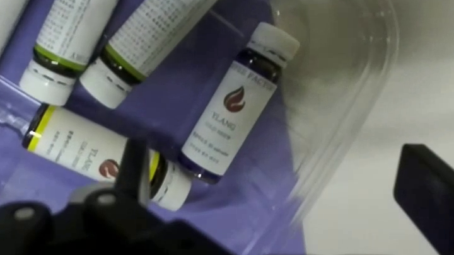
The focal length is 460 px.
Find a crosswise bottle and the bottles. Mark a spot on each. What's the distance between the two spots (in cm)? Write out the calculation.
Crosswise bottle: at (79, 147), depth ≈ 20.5 cm
Bottles: at (231, 106), depth ≈ 21.3 cm
Difference across the image ≈ 7.1 cm
Depth difference = 21.3 - 20.5 = 0.8 cm
Distance = √(difference across the image² + depth difference²) = √(7.1² + 0.8²) = 7.1 cm
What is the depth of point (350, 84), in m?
0.245
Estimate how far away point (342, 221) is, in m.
0.262
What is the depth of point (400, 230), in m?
0.269
